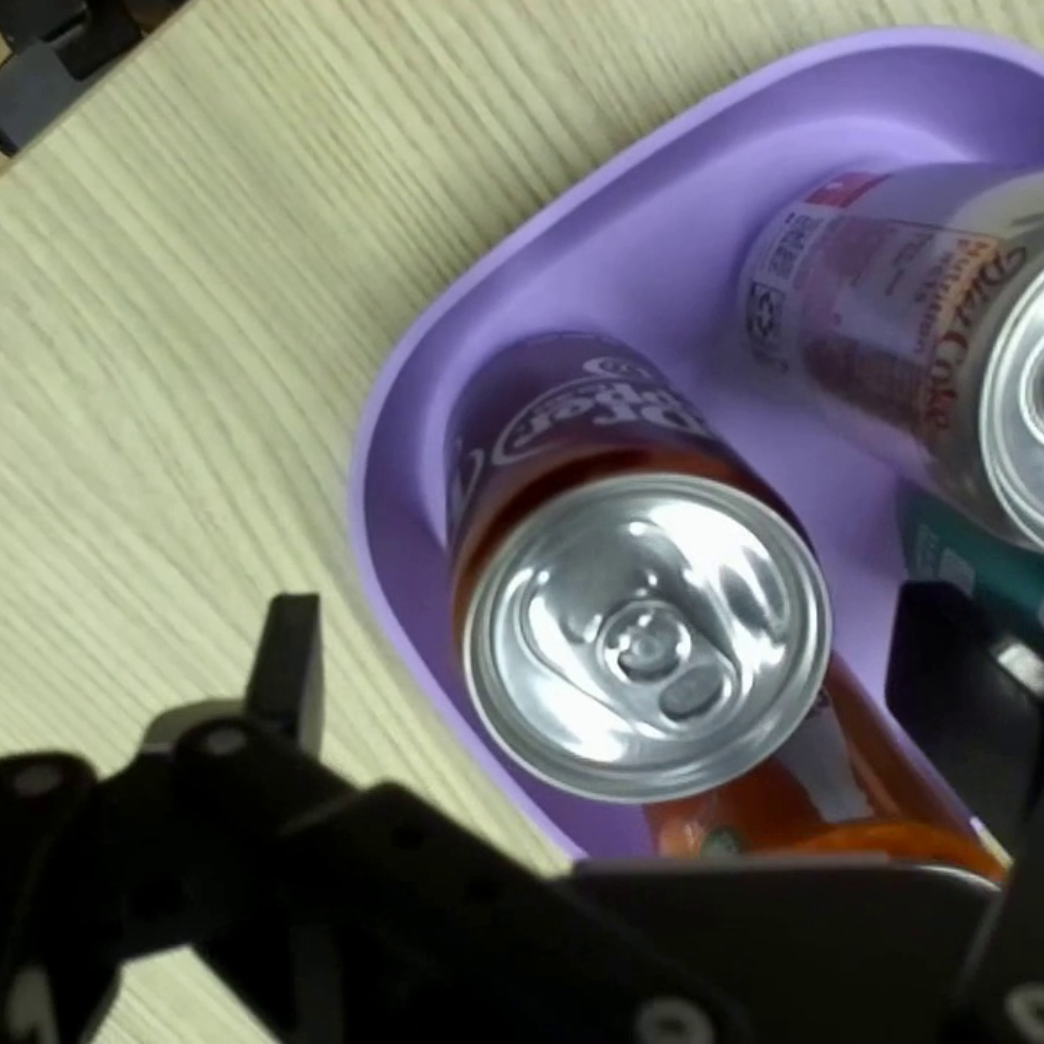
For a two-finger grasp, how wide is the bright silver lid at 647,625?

53 millimetres, roughly.

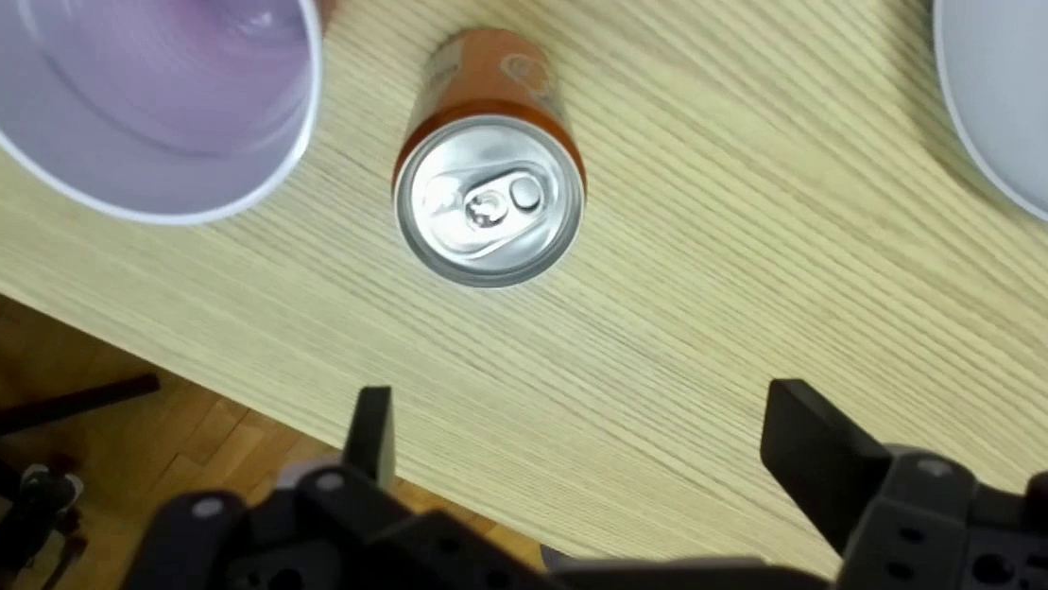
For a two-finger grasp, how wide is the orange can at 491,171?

52 millimetres, roughly.

